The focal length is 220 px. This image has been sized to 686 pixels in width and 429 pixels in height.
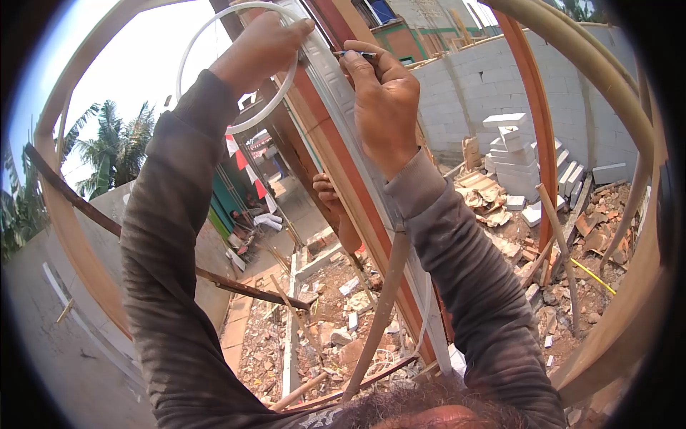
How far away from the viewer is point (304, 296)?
8.455 ft

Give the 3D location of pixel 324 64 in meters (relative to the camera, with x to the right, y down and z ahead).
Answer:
(-0.018, -0.198, 0.240)

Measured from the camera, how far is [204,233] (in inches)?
162.68

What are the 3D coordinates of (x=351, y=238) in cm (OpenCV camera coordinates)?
(3.9, 7.1, 68.2)

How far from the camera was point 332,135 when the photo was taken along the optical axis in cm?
36.3

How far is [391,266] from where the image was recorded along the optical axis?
0.35 meters

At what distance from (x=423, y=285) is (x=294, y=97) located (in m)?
0.41

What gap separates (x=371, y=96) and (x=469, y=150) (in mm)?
3448

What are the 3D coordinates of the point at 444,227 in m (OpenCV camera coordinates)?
(0.113, 0.013, 0.217)

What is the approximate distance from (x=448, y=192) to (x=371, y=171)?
0.12 m

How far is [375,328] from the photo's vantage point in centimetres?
38.6

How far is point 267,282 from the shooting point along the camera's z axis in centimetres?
404.7

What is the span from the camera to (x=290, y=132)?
2.212ft

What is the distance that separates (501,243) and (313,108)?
2.39 metres

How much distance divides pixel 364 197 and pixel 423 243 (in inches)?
7.41

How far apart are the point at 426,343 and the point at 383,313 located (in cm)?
24.4

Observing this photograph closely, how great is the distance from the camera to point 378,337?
0.40m

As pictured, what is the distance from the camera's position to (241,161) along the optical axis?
3.74 m
